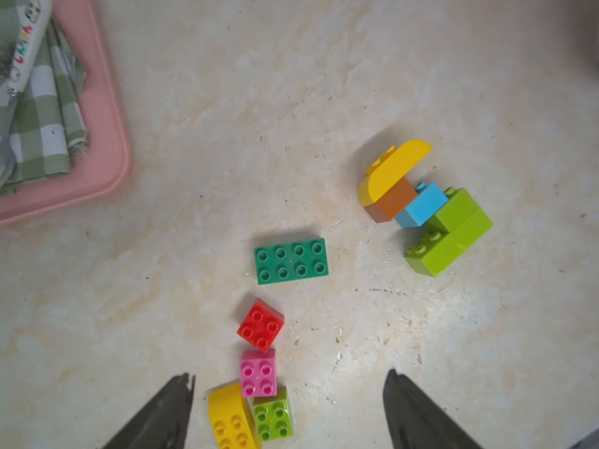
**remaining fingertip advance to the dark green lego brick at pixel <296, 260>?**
0.13 m

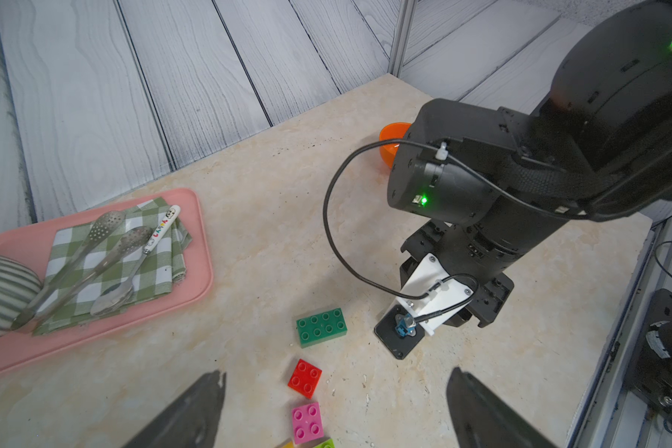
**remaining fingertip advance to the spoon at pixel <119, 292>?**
0.20 m

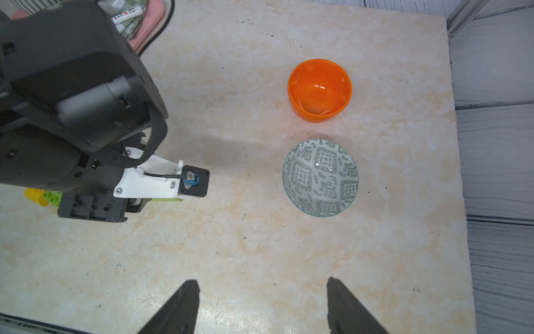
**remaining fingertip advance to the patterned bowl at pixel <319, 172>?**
0.23 m

